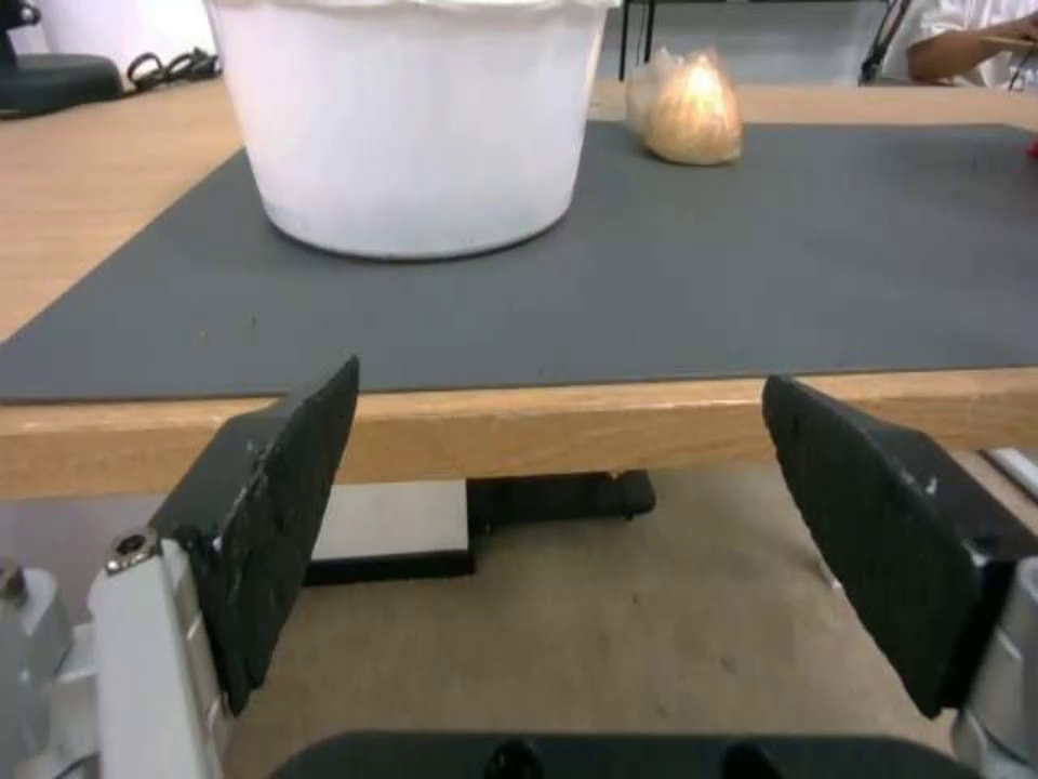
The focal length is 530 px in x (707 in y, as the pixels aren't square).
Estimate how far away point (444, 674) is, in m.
0.99
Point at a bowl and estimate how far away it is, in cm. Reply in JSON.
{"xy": [404, 118], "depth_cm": 23.5}
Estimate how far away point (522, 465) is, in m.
0.20
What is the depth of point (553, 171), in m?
0.29
